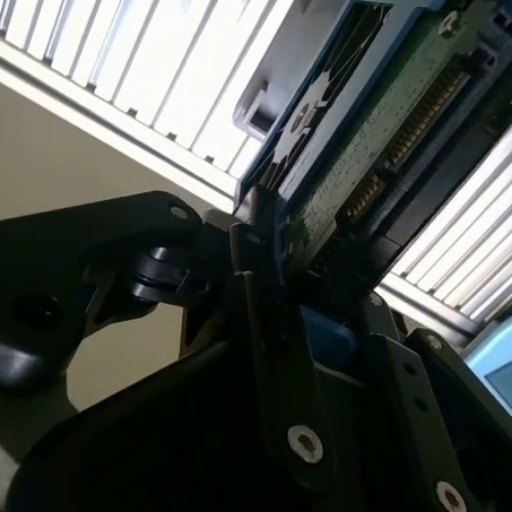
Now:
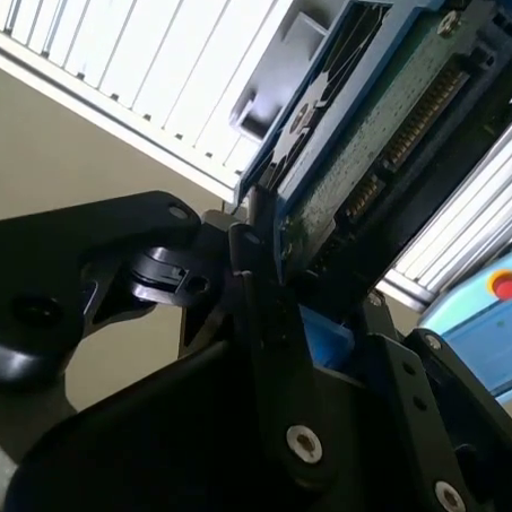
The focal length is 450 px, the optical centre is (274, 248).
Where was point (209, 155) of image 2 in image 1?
[210, 159]
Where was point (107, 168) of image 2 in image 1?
[100, 172]
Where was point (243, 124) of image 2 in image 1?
[252, 121]
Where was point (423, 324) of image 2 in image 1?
[467, 362]
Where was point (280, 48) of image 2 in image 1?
[300, 23]
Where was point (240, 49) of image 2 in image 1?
[248, 26]
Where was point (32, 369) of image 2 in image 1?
on the gripper
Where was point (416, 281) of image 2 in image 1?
[457, 310]
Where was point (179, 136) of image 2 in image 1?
[172, 135]
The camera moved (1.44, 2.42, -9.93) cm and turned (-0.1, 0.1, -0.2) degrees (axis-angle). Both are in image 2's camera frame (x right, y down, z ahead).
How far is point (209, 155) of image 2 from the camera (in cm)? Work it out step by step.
Same point in image 1: (210, 159)
Lens distortion: small
With the camera's turn undone = (210, 159) rotated by (0.1, -0.1, 0.2) degrees = (209, 158)
Parallax in y = 158 - 155 = 3 px, too small to triangulate
Estimated depth ≈ 52.7 cm
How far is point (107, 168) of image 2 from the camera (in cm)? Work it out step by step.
Same point in image 1: (100, 172)
Lens distortion: small
With the camera's turn undone = (100, 172) rotated by (0.1, -0.1, 0.2) degrees = (99, 171)
Parallax in x = 99 - 107 = -8 px, too small to triangulate
Estimated depth ≈ 138.2 cm
